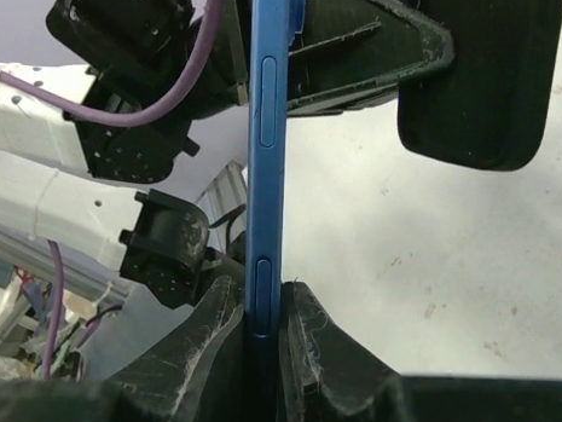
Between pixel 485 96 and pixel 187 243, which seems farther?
pixel 187 243

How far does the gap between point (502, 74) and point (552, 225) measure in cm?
20.2

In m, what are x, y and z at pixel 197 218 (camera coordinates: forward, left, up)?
(0.504, 0.080, -0.007)

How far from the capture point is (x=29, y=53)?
666 mm

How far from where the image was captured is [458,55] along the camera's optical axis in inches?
7.64

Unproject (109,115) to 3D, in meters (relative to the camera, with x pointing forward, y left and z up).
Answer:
(0.332, 0.109, 0.060)

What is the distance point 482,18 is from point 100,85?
260 millimetres

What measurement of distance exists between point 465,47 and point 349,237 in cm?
31.2

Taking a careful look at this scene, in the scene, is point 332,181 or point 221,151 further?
point 221,151

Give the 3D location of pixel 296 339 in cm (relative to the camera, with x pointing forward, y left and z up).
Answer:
(9.7, -0.3, -2.4)

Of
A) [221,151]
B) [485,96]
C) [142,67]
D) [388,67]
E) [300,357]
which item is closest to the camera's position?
[300,357]

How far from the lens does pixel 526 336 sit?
0.310 metres

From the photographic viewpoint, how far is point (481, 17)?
0.182 metres

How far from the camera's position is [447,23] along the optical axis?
0.199 m

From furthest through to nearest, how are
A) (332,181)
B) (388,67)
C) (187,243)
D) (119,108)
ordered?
1. (332,181)
2. (187,243)
3. (119,108)
4. (388,67)

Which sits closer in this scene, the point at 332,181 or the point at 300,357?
the point at 300,357

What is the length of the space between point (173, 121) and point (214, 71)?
0.065 meters

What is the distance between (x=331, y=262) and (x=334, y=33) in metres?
0.288

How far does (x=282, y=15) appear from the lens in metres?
0.103

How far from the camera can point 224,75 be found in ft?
0.959

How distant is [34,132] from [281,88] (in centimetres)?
31.3

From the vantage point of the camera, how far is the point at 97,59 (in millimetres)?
316

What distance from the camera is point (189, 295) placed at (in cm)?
49.8
